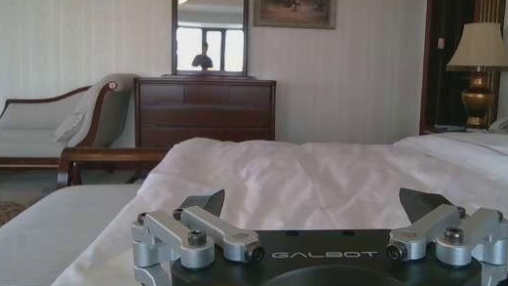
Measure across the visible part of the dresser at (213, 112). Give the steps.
Real size ≈ 112.9 cm
Opposite edges: (136, 112), (274, 112)
Apparent size = 274 − 136 = 138 px
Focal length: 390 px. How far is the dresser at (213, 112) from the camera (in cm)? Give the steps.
Distance from the camera = focal length × real size / apparent size = 390 × 112.9 / 138 = 319.1 cm
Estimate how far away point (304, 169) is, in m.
1.261
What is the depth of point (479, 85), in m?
2.671
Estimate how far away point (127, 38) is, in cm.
350.6
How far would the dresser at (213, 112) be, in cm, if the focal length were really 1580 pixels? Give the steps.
Distance from the camera = focal length × real size / apparent size = 1580 × 112.9 / 138 = 1292.6 cm
